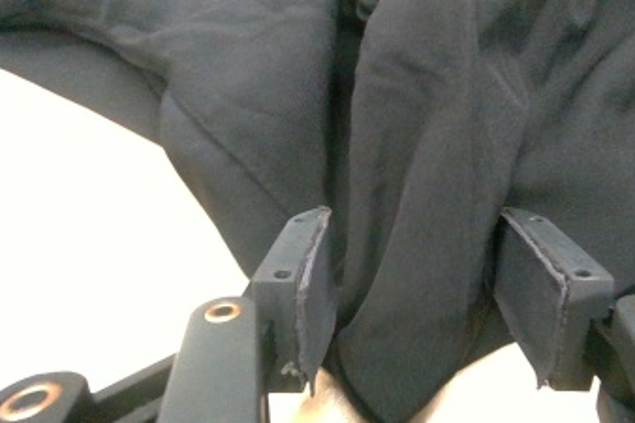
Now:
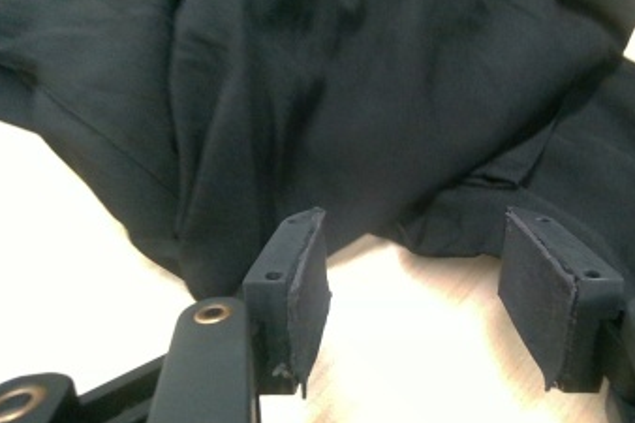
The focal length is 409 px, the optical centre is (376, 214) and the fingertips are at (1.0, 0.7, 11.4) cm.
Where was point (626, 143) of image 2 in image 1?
out of view
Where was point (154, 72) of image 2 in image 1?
[316, 93]
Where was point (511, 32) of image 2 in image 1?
out of view
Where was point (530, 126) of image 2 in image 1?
out of view
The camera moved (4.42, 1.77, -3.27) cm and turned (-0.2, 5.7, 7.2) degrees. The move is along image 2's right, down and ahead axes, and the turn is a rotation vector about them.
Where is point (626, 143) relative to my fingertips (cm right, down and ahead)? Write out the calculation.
Same point in image 1: out of view, so can't triangulate
Estimated depth: about 18.9 cm
Right of the camera = (x - centre x) * depth / focal length = (626 - 376) * 18.9 / 409 = 11.6 cm
Down from the camera = (y - centre y) * depth / focal length = (143 - 214) * 18.9 / 409 = -3.3 cm
Offset = (right, down, depth) - fingertips = (11.6, -3.3, 18.9) - (1.0, 0.7, 11.4) = (10.6, -4.0, 7.5) cm
Would closing now pinch that exact spot? no
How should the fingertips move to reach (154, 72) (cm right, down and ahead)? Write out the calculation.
Same point in image 1: (316, 93)
Lens distortion: small
Corrected for the turn = (316, 93) rotated by (0.2, -5.7, -7.2) degrees = (258, 100)
Shift in x = 258 - 154 = 104 px
Pixels from centre = 258 - 376 = -118 px
Depth = (focal length * move right - pixels from centre * move ahead) / shift = (409 * 4.42 - (-118) * (-3.27)) / 104 = (1807.78 - 385.86) / 104 = 1421.92 / 104 = 13.7 cm
Right of the camera = (x - centre x) * depth / focal length = (154 - 376) * 13.7 / 409 = -7.4 cm
Down from the camera = (y - centre y) * depth / focal length = (72 - 214) * 13.7 / 409 = -4.8 cm
Offset = (right, down, depth) - fingertips = (-7.4, -4.8, 13.7) - (1.0, 0.7, 11.4) = (-8.4, -5.5, 2.3) cm
Would closing now pinch that exact spot? no
